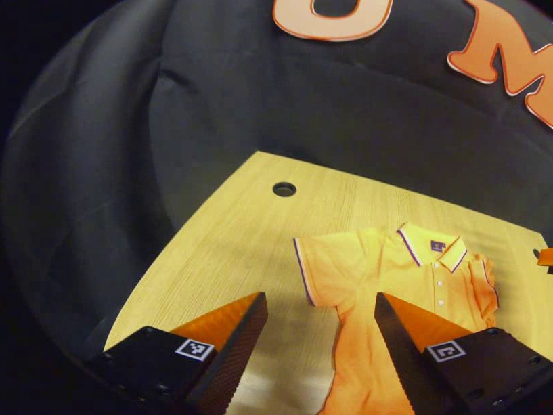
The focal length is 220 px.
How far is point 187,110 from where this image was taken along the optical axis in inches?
18.81

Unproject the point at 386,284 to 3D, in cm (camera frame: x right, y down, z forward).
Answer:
(18.1, 15.2, 31.3)

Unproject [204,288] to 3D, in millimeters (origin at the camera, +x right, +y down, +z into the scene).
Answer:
(-124, 146, 318)

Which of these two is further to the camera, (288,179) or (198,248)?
(288,179)

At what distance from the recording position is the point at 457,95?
0.274m

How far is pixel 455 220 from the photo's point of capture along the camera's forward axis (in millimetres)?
429

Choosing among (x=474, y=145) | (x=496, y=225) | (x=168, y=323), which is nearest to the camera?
(x=168, y=323)

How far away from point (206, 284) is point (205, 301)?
34 mm

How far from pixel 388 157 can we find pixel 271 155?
0.332m

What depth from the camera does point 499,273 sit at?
275 mm

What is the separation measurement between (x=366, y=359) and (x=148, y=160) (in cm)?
70.0

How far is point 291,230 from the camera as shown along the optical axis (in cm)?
41.9

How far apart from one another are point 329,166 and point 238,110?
298mm

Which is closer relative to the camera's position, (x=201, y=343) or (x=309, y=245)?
(x=201, y=343)

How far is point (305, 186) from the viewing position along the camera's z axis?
20.73 inches

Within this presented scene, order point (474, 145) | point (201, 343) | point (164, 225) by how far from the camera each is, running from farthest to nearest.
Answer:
point (164, 225), point (474, 145), point (201, 343)

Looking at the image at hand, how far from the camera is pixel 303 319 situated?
0.280m

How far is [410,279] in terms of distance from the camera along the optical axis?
12.37 inches

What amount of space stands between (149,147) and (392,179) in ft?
2.243

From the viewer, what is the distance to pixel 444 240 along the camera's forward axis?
379mm

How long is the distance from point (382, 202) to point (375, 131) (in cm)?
20.0

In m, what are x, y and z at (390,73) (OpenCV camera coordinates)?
(0.215, -0.317, 0.317)
